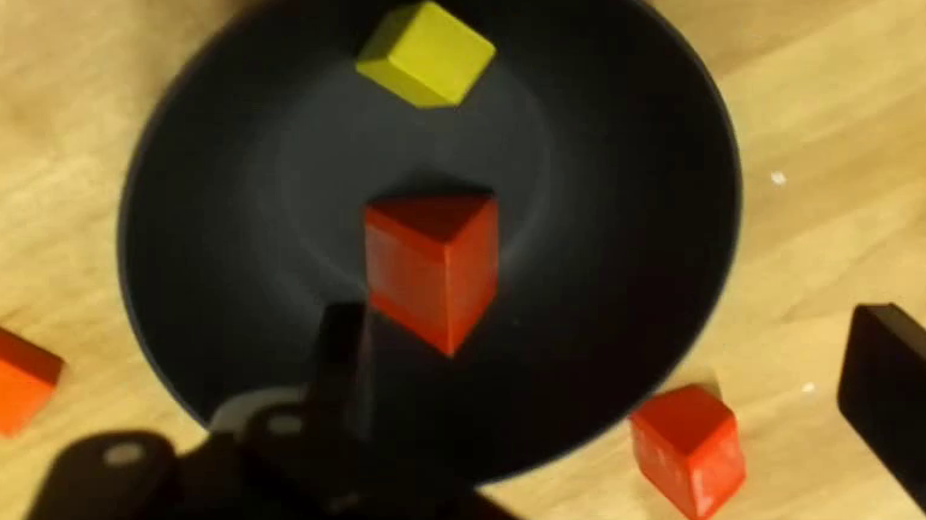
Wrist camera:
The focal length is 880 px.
Can the hand, opened 20 millimetres, get around the red block at x=430, y=234? Reply YES or NO.
=> NO
How wide is the small yellow box-shaped block at x=424, y=57, so I know how far to open the claw? Use millimeters. A rough figure will do.
=> 31
Calculate the distance from the red block at x=430, y=234 to the small yellow box-shaped block at x=424, y=57. Use millimeters. A rough figure will do.
=> 55
